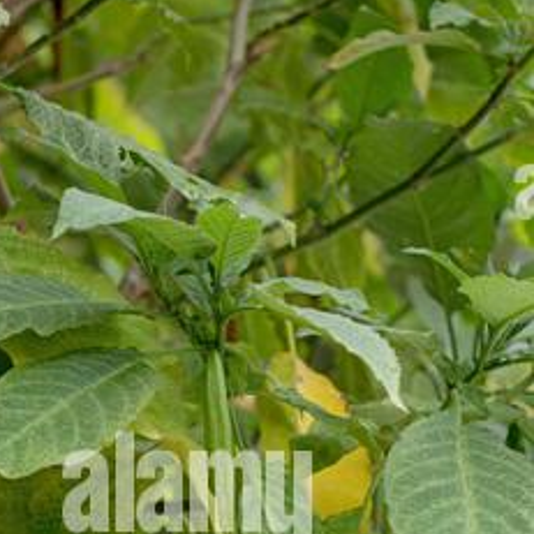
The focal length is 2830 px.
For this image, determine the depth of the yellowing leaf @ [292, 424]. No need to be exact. Its depth is about 174cm.
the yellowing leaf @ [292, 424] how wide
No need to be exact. roughly 5cm
